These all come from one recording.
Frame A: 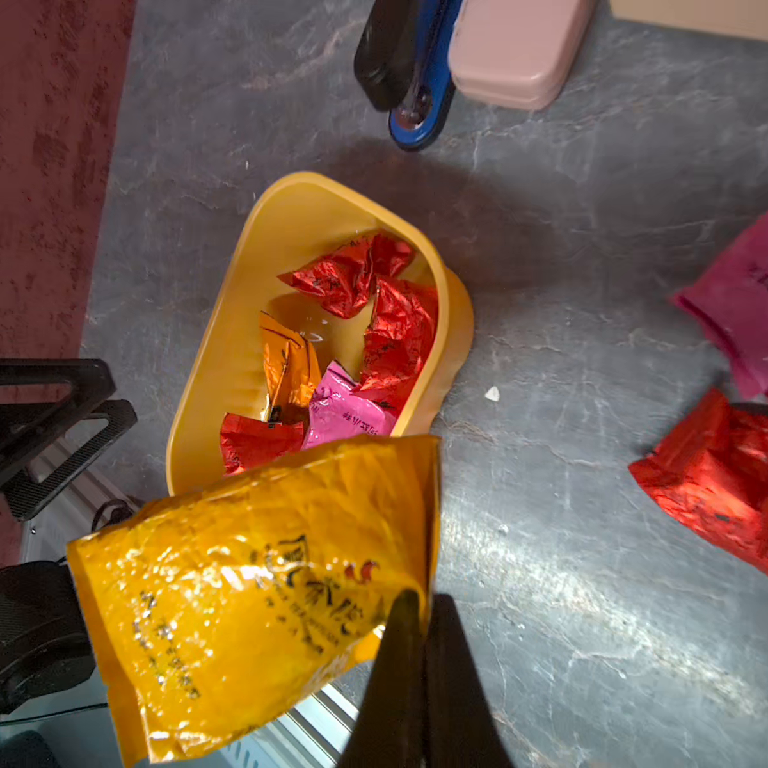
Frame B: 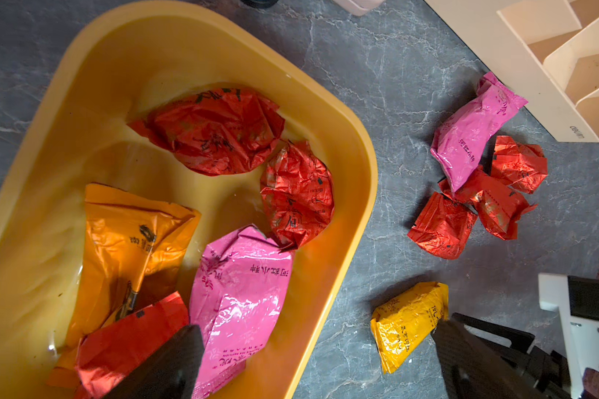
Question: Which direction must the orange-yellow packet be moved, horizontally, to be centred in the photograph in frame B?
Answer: Left.

